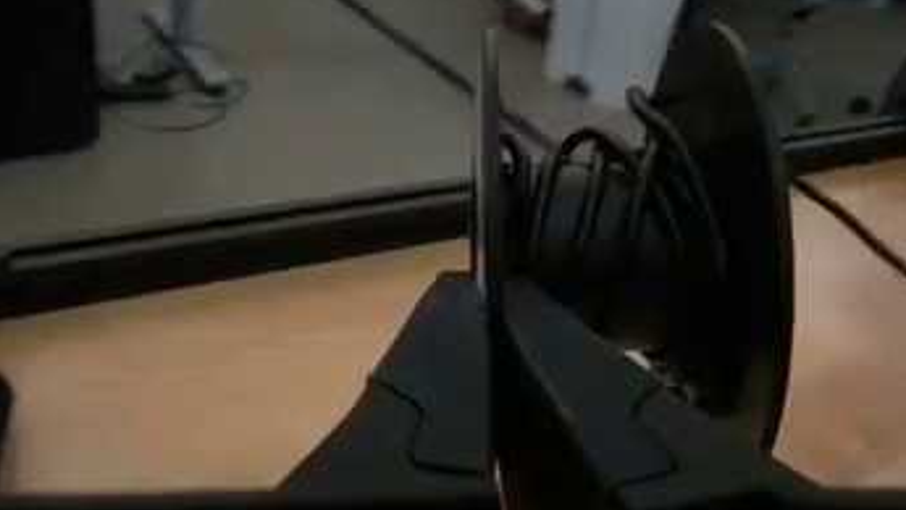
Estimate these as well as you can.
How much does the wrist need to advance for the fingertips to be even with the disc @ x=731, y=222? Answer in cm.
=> about 2.5 cm
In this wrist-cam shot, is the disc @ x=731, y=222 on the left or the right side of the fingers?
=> right
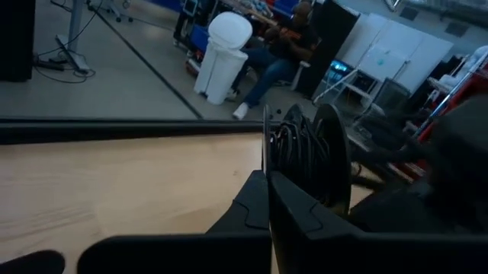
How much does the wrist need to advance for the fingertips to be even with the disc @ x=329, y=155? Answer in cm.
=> about 1.9 cm
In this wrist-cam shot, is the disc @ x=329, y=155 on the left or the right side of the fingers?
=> right
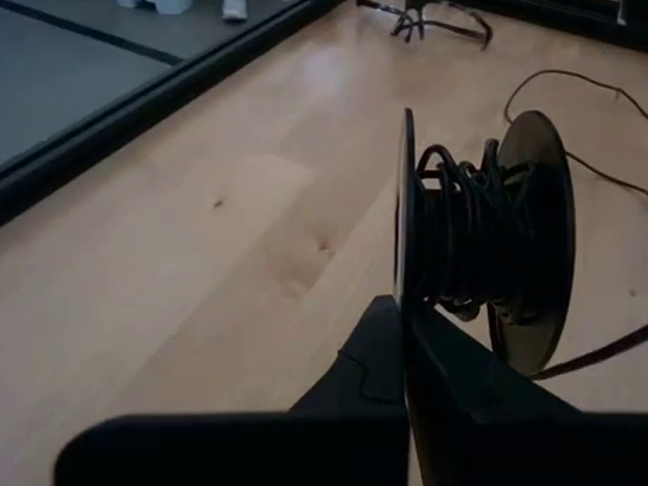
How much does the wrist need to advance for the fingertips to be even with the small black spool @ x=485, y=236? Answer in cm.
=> about 0.9 cm
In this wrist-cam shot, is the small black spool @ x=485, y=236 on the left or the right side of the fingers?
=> right
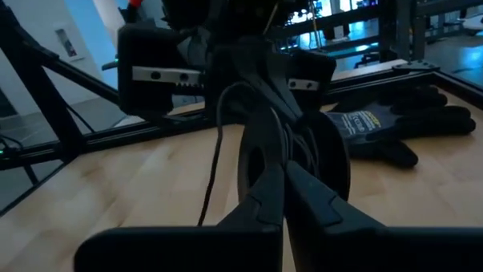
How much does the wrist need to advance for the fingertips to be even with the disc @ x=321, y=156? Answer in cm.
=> about 3.3 cm
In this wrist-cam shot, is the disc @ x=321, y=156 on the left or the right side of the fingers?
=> right
